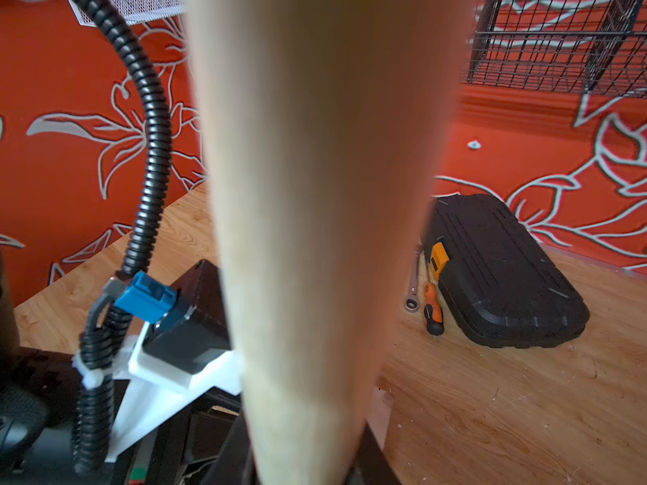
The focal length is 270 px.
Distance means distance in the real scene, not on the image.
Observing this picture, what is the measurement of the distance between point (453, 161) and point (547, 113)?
145mm

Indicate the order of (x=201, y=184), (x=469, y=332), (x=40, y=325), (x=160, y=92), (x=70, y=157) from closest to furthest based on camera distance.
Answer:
1. (x=160, y=92)
2. (x=469, y=332)
3. (x=40, y=325)
4. (x=70, y=157)
5. (x=201, y=184)

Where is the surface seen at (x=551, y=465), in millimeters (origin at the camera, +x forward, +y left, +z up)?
(313, -237, -218)

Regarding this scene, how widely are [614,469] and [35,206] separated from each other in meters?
0.905

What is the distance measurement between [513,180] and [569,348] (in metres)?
0.262

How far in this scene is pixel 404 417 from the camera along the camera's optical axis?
0.343m

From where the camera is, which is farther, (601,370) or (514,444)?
(601,370)

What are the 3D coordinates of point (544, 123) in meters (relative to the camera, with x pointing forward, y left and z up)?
(0.443, -0.335, 0.170)

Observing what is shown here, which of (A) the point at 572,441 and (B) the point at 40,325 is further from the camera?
(B) the point at 40,325

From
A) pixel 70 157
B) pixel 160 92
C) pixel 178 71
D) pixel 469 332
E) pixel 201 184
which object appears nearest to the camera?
pixel 160 92

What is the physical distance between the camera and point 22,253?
1.566ft

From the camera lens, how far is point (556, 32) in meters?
0.364

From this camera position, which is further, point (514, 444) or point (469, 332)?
point (469, 332)

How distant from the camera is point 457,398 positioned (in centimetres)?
35.7

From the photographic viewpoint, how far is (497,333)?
36.6cm

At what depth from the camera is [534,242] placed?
1.432ft

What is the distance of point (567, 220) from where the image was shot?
0.505m

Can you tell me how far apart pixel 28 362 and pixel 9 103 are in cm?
51.7

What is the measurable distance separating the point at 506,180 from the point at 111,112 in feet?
2.567

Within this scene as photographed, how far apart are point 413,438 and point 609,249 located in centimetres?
45.7

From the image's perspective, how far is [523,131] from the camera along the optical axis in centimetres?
46.2

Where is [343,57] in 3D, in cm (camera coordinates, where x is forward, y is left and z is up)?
(3.9, -0.3, 2.5)

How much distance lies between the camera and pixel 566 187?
0.479 metres
